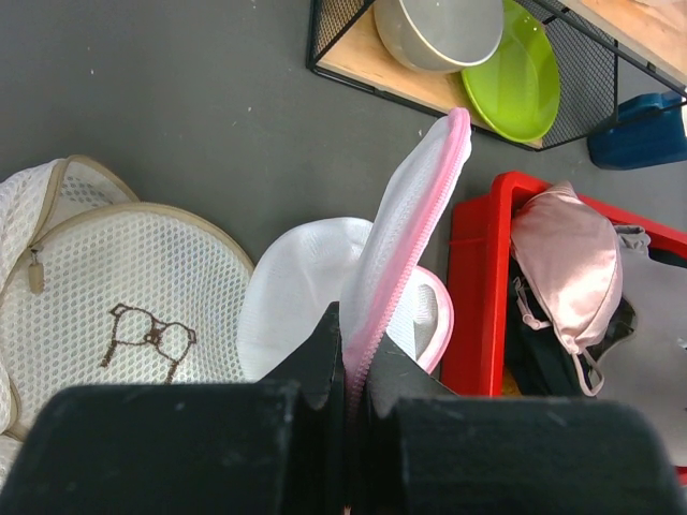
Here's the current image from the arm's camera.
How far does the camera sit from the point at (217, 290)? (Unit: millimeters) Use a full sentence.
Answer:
From the viewpoint of this photo, the point at (217, 290) is 289 millimetres away.
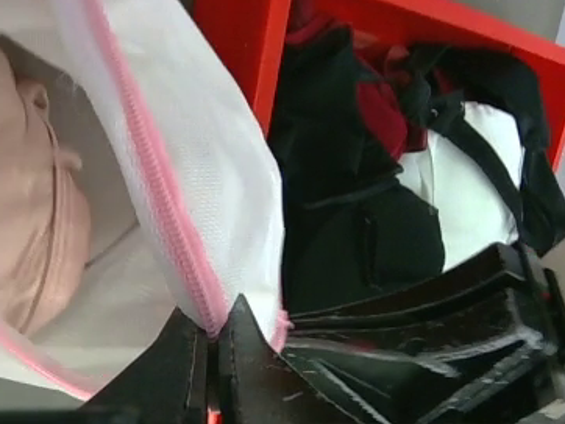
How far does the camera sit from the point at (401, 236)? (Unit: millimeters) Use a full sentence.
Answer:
From the viewpoint of this photo, the point at (401, 236) is 381 millimetres away.
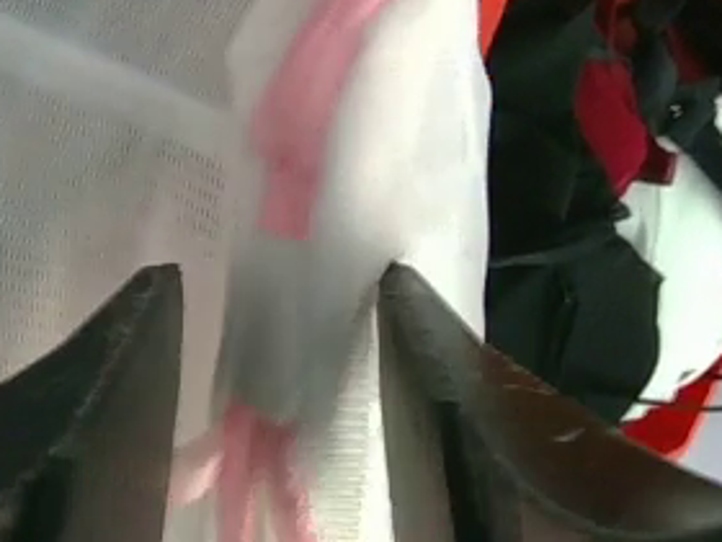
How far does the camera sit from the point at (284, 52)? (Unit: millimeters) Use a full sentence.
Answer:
From the viewpoint of this photo, the point at (284, 52) is 140 millimetres away.
